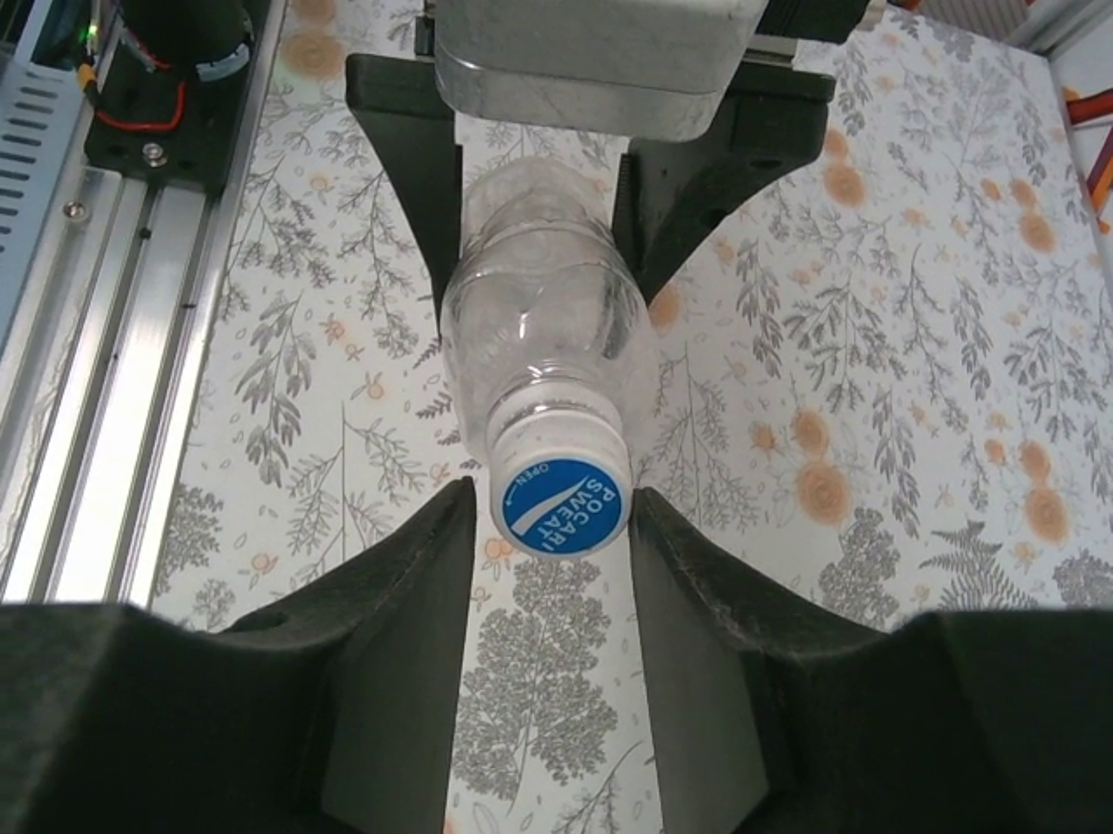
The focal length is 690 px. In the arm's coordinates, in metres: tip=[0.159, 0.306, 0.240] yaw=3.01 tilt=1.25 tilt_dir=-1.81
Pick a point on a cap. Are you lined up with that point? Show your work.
Cap: pixel (557, 501)
Where the gripper would land, going straight down: (551, 502)
Offset right in the image ≈ -0.002 m
Offset up in the image ≈ -0.002 m
Image right, in the arm's axes = (cos(yaw), sin(yaw)) = (cos(3.01), sin(3.01)) = (-0.991, 0.131)
Image up, in the arm's axes = (-sin(yaw), cos(yaw)) = (-0.131, -0.991)
Move = offset right · image right + offset up · image up = -0.002 · (-0.991, 0.131) + (-0.002) · (-0.131, -0.991) = (0.002, 0.002) m
Target = tip + move = (0.159, 0.306) + (0.002, 0.002) = (0.161, 0.308) m
Distance to move = √(0.002² + 0.002²) = 0.003 m
Lined up (within 0.02 m)? 0.003 < 0.02, so yes
